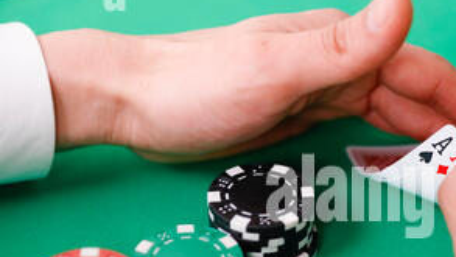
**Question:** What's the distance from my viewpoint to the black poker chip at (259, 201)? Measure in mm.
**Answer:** About 414 millimetres.

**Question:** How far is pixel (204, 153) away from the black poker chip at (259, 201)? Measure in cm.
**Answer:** About 4.7 centimetres.

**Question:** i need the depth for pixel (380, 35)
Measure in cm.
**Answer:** About 40.5 centimetres.

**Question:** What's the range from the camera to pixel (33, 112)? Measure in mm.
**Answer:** About 427 millimetres.

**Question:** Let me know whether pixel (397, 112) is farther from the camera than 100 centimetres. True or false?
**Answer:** False.

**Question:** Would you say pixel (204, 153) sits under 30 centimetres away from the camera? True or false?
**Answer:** False.

